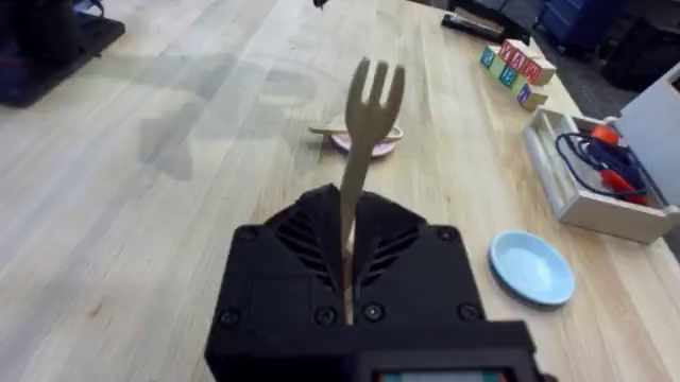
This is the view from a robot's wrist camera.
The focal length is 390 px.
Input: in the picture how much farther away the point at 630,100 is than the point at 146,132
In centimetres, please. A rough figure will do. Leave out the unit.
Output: 231
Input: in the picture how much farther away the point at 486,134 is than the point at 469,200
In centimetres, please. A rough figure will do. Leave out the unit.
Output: 11
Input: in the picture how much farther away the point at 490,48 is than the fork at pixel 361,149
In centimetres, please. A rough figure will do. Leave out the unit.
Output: 50
